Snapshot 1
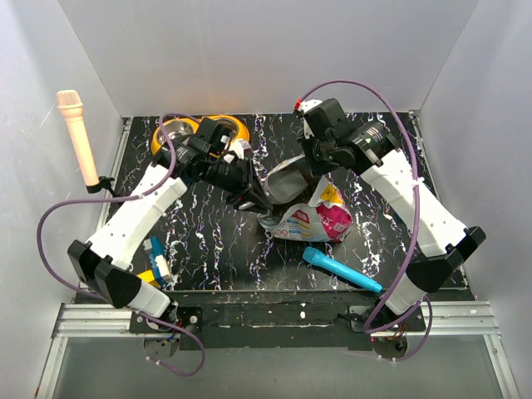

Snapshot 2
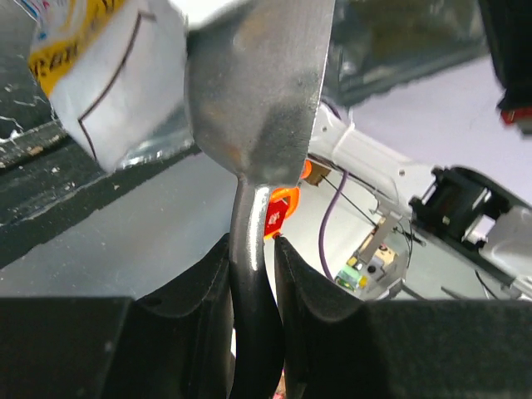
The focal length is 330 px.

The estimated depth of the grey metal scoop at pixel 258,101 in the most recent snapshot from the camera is 9.3 centimeters.
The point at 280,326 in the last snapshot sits 8.2 centimeters from the camera.
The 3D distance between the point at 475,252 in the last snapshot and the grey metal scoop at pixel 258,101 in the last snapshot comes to 38.5 centimeters.
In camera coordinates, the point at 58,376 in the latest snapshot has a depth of 2.9 centimeters.
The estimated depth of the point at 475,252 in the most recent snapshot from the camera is 37.3 centimeters.
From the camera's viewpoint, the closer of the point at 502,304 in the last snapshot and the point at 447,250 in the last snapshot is the point at 502,304 in the last snapshot.
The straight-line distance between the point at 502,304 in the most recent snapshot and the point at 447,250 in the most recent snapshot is 42.1 centimeters.
